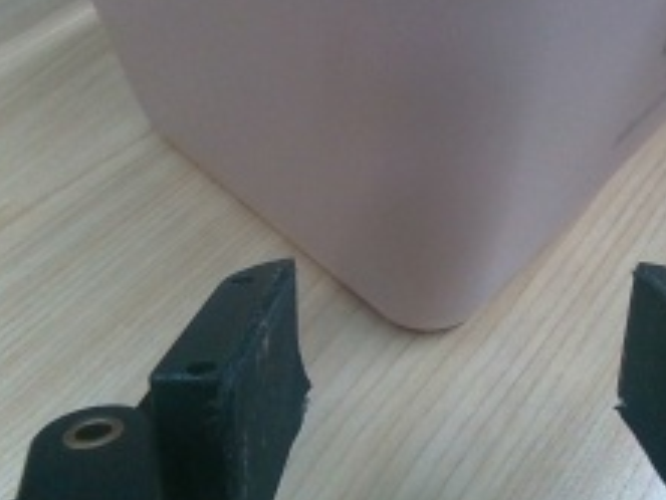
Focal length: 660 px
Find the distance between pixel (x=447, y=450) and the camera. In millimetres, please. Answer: ~173 millimetres.
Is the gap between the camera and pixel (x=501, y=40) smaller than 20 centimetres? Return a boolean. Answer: True
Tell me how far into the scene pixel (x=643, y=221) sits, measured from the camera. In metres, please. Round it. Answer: ~0.21 metres.
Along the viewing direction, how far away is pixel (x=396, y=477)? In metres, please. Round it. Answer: ~0.17 metres.
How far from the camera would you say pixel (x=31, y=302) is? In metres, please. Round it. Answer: ~0.21 metres.
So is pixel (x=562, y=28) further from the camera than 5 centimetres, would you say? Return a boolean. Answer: True
